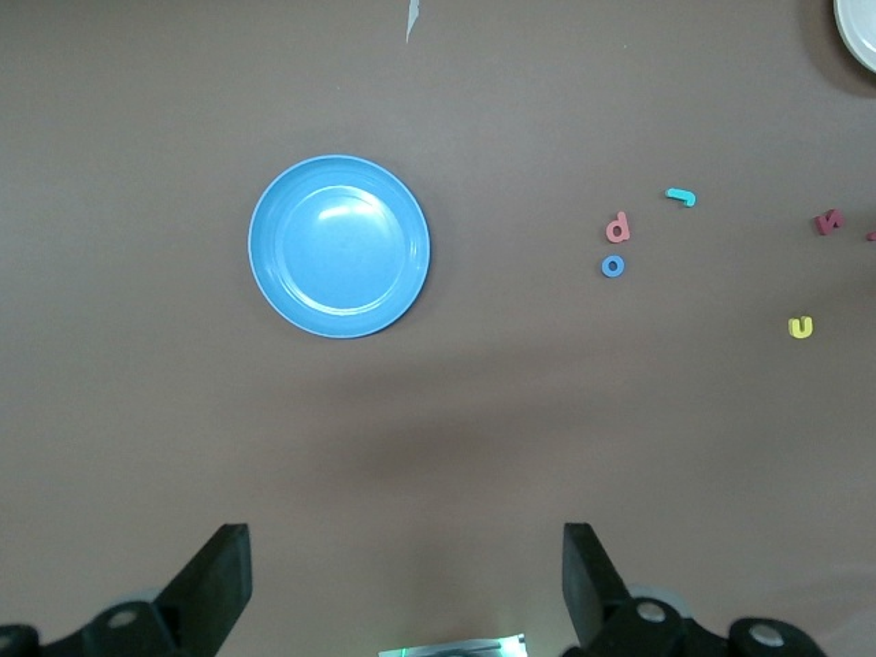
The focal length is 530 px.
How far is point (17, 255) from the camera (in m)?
0.60
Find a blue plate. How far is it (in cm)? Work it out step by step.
Position in the image: (340, 247)
Edge pixels: (274, 181), (405, 312)
Apparent size = sqrt((405 - 274)^2 + (312 - 181)^2) = 185 px
Physical size: about 19.9 cm
Depth = focal length * physical size / apparent size = 530 * 19.9 / 185 = 57.0 cm
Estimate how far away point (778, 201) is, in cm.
59.4
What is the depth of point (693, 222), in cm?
59.8
